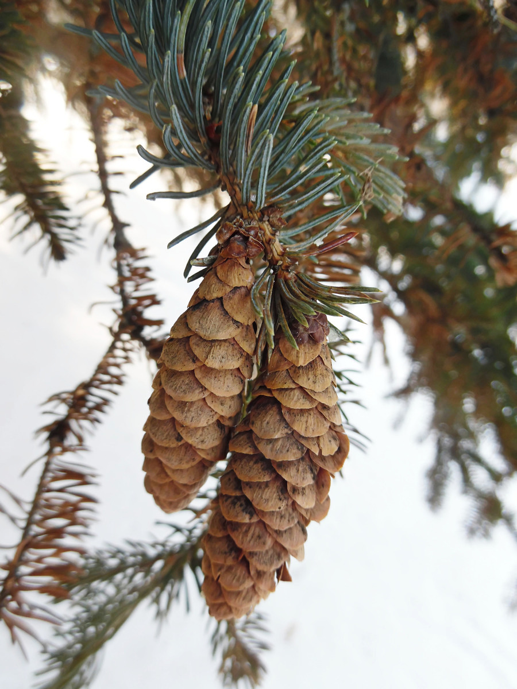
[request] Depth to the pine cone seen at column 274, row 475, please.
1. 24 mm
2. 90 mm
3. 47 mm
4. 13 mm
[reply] 2
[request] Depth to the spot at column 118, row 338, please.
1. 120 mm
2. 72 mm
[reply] 1
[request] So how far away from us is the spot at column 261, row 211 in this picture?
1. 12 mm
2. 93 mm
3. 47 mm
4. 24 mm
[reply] 2
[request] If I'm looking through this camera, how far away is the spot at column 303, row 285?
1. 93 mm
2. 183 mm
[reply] 1
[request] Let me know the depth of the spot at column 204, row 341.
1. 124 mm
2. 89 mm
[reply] 2
